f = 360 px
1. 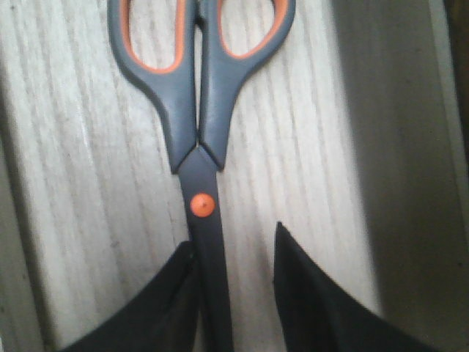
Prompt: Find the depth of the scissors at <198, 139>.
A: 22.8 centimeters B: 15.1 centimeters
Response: B

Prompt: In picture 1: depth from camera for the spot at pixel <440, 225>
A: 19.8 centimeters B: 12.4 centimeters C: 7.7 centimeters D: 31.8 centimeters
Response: A

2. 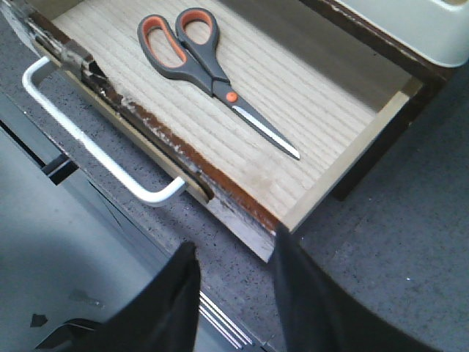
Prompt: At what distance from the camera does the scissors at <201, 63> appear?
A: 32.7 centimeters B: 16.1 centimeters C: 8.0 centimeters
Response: A

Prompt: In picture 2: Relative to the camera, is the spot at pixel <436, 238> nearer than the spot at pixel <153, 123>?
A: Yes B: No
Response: B

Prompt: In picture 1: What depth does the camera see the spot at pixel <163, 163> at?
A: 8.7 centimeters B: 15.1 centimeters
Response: B

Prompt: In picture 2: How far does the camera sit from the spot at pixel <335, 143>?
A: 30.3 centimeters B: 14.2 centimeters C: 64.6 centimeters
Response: A

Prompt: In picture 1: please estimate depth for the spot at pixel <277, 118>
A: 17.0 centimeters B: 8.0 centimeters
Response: A

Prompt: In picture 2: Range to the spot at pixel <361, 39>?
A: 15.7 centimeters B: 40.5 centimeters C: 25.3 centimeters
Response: C

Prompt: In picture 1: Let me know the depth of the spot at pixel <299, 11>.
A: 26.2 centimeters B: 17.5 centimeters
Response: B

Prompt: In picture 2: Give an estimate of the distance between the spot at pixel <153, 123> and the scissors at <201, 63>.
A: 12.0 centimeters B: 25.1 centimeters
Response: A

